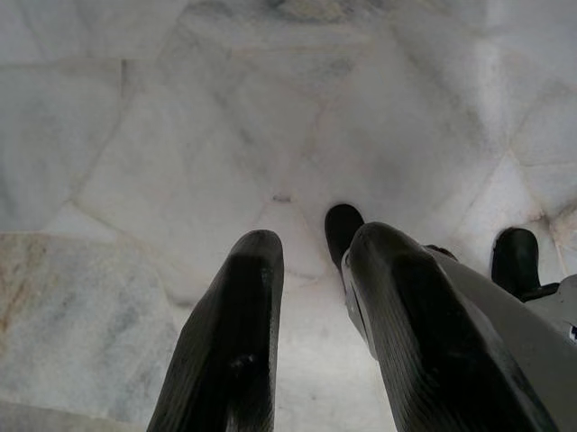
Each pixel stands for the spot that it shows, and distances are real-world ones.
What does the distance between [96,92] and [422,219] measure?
2.131 feet

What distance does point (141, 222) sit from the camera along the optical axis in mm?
678

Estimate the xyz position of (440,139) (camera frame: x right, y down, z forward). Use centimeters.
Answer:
(26.2, -13.6, 65.1)

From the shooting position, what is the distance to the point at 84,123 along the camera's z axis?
26.97 inches

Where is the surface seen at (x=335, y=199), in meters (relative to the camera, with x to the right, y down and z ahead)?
(0.076, -0.030, 0.657)

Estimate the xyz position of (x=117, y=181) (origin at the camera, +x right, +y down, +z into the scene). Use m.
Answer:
(-0.329, -0.066, 0.680)

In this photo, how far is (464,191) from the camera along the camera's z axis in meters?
0.65

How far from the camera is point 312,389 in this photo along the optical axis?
0.66m

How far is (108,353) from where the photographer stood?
68.1cm

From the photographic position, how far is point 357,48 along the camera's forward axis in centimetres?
65.7

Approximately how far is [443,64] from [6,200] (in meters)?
0.85

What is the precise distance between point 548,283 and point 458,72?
408mm

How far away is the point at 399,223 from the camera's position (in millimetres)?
650

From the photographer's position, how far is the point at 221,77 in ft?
2.20

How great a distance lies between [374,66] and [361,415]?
0.63 meters

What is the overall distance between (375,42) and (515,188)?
361 mm

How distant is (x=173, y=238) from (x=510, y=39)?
70.8 centimetres

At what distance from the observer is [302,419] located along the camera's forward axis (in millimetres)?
660
